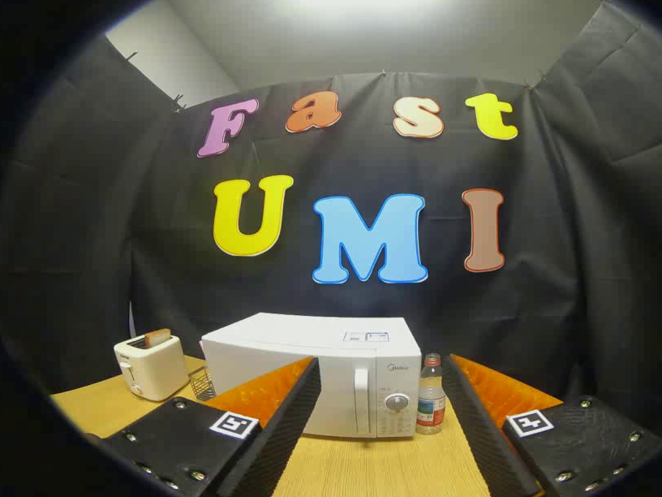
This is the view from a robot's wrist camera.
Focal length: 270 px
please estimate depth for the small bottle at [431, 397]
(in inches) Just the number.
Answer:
14.5
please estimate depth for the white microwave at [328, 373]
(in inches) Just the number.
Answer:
14.9
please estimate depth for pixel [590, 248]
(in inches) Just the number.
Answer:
20.0
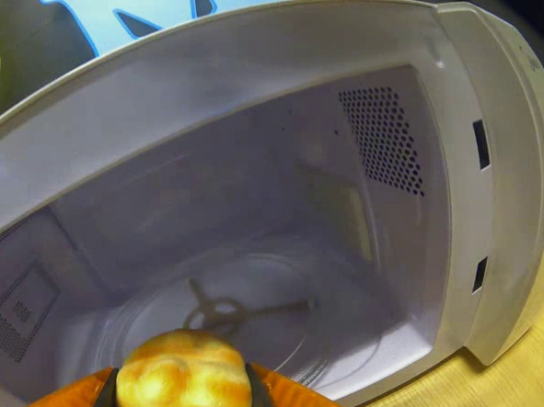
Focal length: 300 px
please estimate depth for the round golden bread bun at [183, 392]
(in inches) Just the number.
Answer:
3.5
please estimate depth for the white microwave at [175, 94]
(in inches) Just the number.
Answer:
3.0
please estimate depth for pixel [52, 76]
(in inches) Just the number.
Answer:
13.0
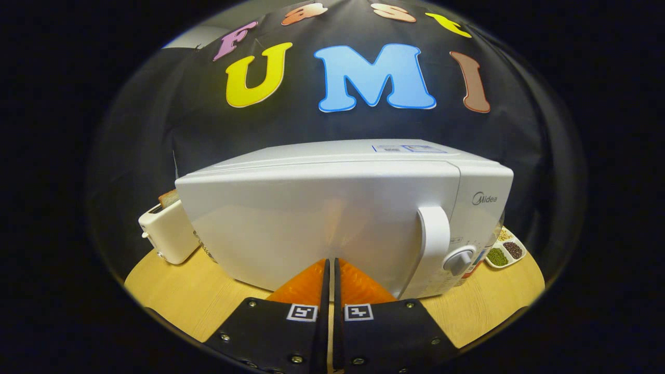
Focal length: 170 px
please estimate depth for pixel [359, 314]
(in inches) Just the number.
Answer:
2.5
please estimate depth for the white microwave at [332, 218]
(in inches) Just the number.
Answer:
5.0
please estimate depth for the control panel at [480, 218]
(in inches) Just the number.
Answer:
4.3
